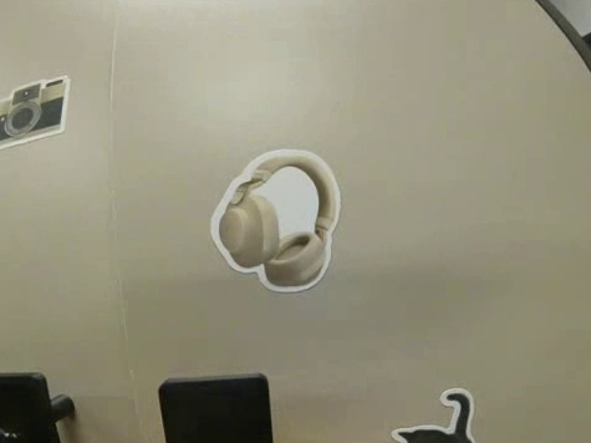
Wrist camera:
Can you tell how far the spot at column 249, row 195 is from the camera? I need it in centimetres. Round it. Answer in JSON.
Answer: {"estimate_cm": 14}
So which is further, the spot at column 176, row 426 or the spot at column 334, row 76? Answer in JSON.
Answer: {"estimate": "spot at column 334, row 76"}
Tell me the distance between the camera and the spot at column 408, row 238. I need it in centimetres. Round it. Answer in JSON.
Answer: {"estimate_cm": 14}
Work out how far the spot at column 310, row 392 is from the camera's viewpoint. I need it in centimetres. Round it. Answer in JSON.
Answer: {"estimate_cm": 13}
